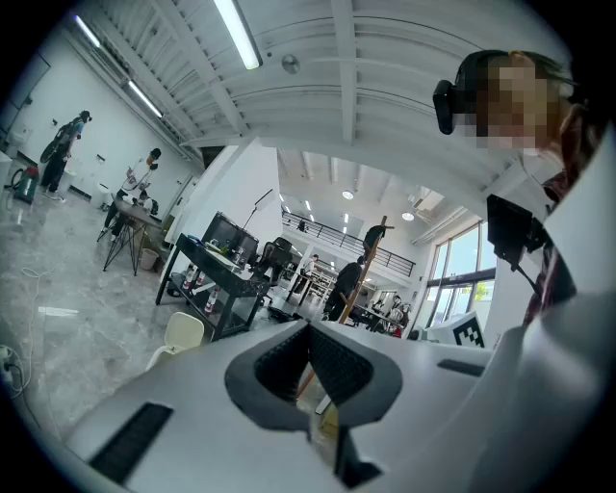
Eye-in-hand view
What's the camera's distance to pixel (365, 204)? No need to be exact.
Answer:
around 621 cm
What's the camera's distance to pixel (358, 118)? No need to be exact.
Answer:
around 136 cm
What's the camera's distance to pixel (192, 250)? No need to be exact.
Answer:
around 116 cm
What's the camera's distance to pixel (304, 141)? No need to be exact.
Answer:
around 178 cm
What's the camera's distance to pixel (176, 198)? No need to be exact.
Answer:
around 396 cm
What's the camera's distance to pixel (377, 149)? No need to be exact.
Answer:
around 150 cm
